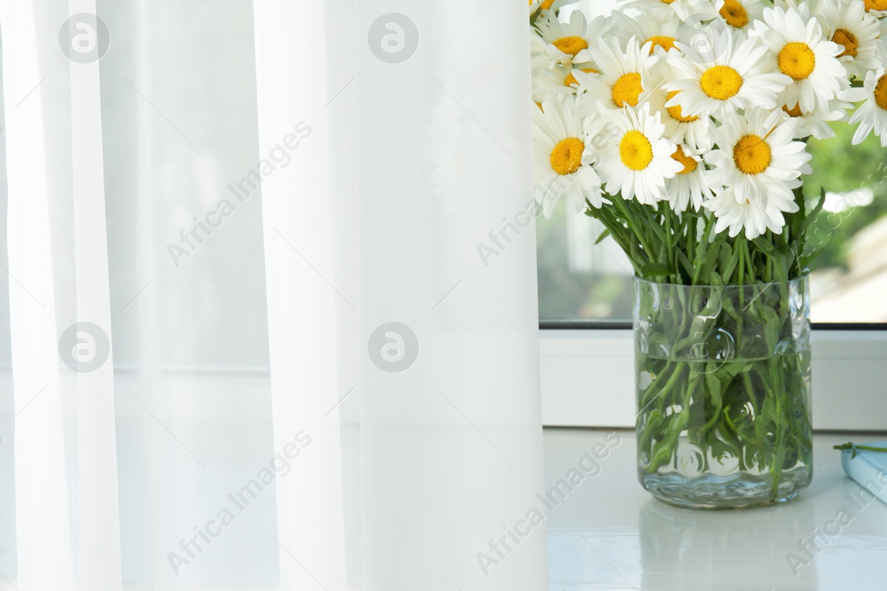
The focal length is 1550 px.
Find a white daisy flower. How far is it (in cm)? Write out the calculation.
Location: (725, 75)
Edge pixels: (665, 85), (787, 76)
Size in pixels = sqrt((787 - 665)**2 + (85 - 76)**2) = 122 px
True size ~ 9.4 cm
Depth = focal length * true size / size in pixels = 1550 * 9.4 / 122 = 119.4 cm
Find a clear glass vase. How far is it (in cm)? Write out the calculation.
Location: (723, 392)
Edge pixels: (718, 286), (728, 506)
Size in pixels = sqrt((728 - 718)**2 + (506 - 286)**2) = 220 px
True size ~ 18.6 cm
Depth = focal length * true size / size in pixels = 1550 * 18.6 / 220 = 131.0 cm
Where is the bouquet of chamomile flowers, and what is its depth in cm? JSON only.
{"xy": [721, 92], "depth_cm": 119.0}
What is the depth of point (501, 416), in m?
1.07
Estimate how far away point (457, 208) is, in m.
1.07
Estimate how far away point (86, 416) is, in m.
1.12
